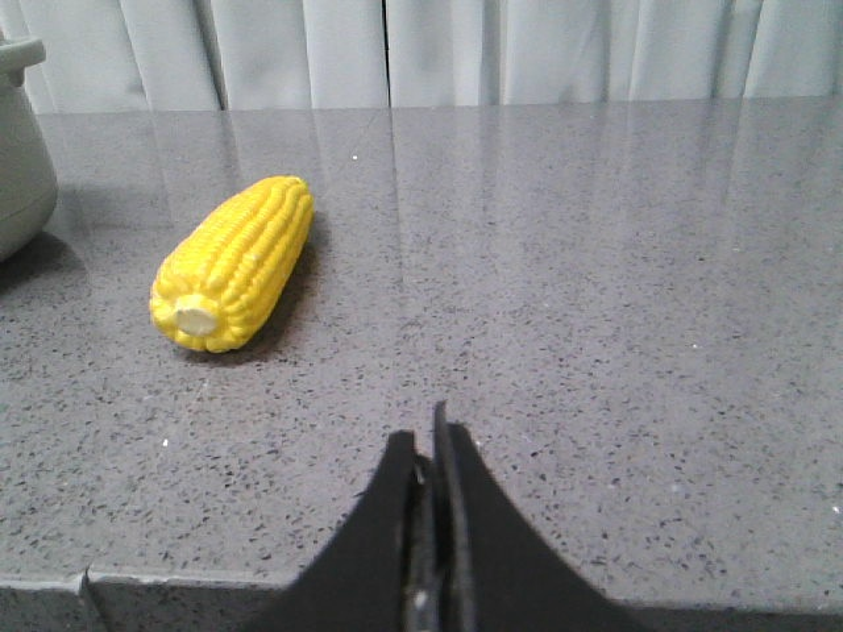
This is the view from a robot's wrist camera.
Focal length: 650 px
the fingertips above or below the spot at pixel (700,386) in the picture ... Below.
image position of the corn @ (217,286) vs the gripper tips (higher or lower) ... Higher.
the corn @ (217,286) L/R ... Left.
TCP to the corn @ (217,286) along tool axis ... 157mm.
